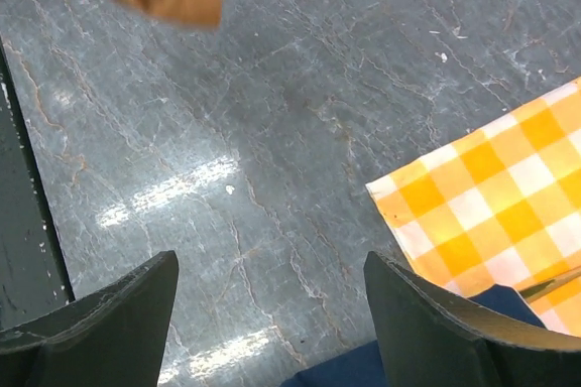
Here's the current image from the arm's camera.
Hey, if I nudge the gripper 14cm forward, are the fingertips going to end up short of the orange-and-white checked cloth at pixel <498, 207>? Format: JSON
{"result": false}
Which way — left or right — should the gripper slide to line up with the orange-and-white checked cloth at pixel <498, 207>? Format: JSON
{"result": "right"}
